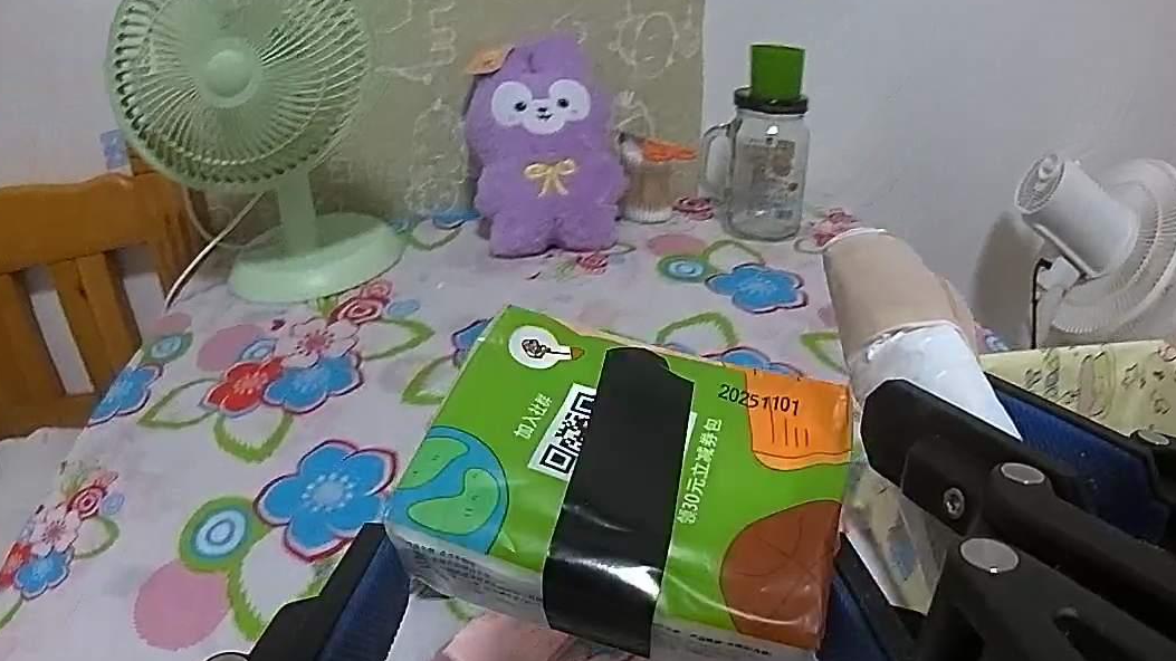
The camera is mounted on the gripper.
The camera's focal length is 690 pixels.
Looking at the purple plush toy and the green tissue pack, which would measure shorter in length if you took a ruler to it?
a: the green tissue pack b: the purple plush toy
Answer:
a
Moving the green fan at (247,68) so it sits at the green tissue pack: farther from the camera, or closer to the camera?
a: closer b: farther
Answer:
a
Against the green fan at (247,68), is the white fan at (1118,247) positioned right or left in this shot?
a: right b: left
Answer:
a
